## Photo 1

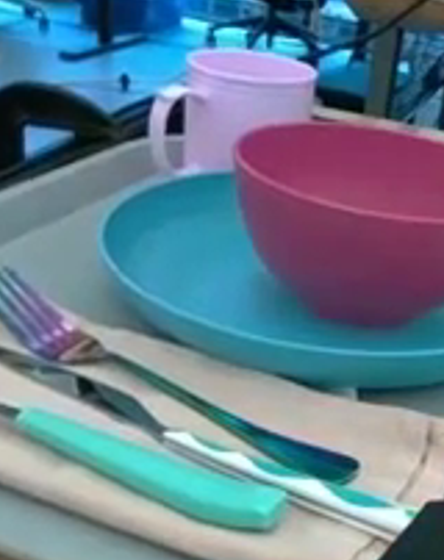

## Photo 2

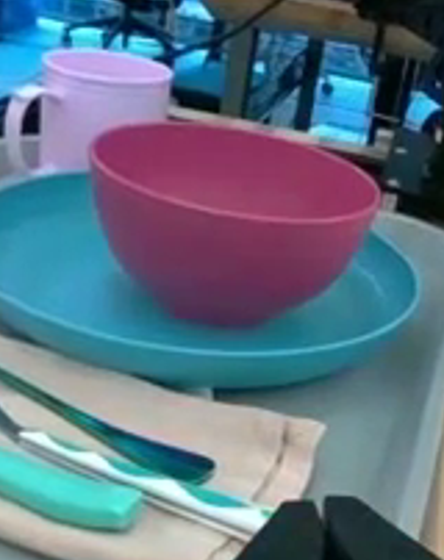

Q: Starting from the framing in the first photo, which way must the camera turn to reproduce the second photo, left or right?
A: right
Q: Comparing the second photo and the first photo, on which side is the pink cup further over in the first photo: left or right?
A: right
